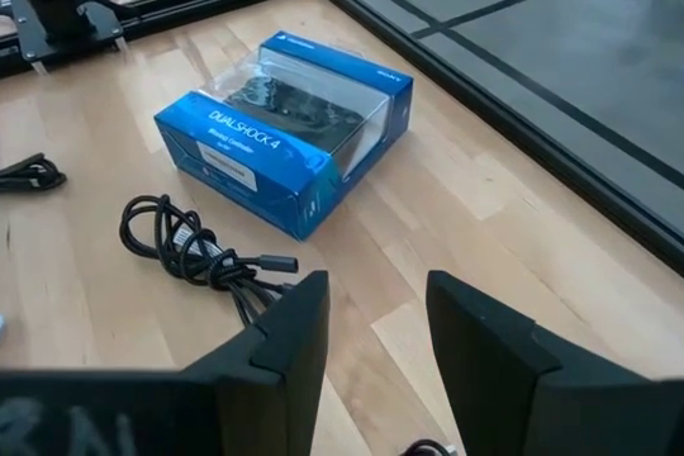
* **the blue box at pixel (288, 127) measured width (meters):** 0.199
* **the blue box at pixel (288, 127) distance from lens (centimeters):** 37.1
